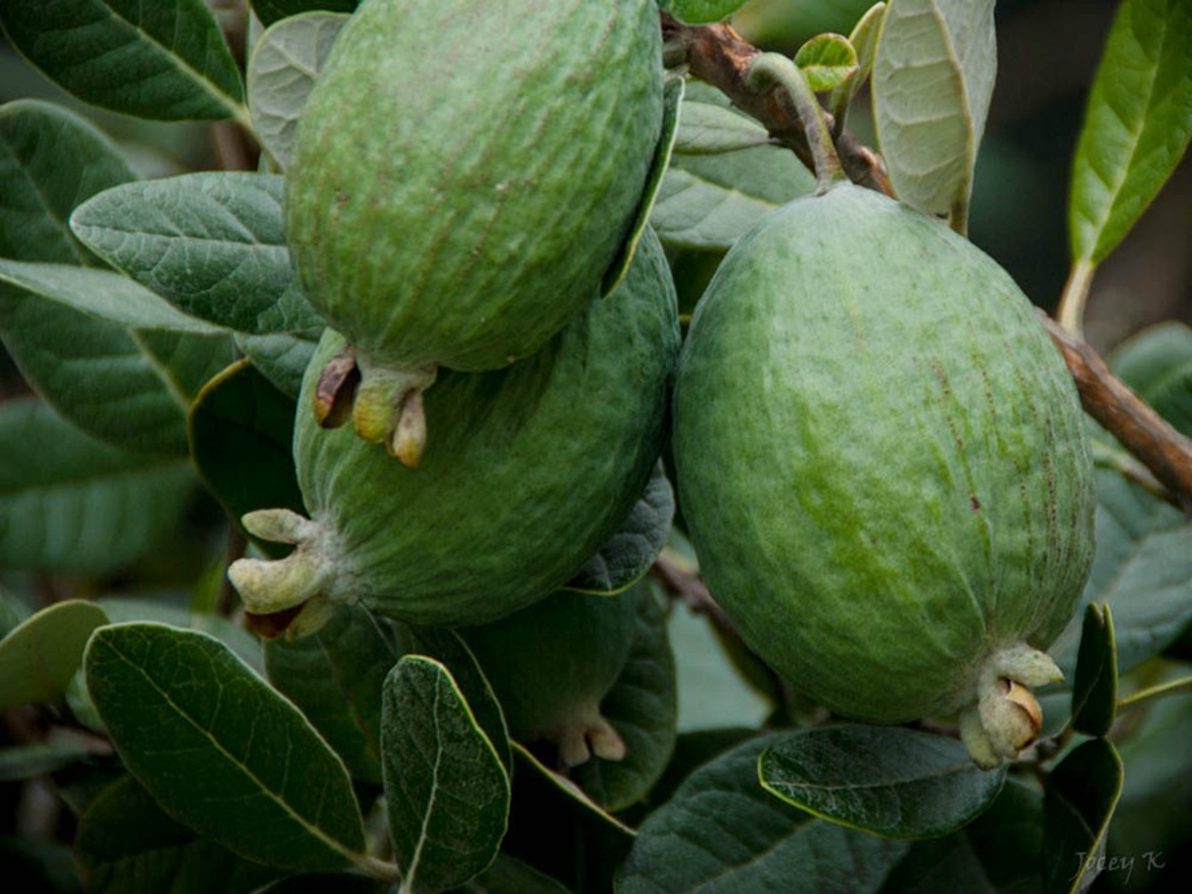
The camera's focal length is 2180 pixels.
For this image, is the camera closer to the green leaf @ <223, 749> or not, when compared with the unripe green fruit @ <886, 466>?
no
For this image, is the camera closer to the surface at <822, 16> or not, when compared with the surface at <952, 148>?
no
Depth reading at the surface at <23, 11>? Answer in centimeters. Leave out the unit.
26.9
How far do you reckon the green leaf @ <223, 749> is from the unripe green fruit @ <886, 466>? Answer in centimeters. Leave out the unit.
9.0
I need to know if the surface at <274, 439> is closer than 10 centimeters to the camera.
no
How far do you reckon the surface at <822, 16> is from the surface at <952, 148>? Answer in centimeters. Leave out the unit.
6.1
